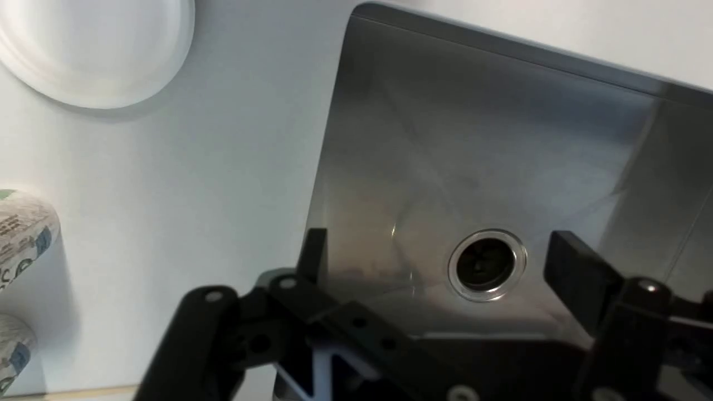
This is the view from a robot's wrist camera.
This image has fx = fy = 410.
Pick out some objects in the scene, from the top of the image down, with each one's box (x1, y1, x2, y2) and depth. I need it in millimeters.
white plate: [0, 0, 194, 109], 307 mm
stainless steel sink: [308, 4, 713, 343], 357 mm

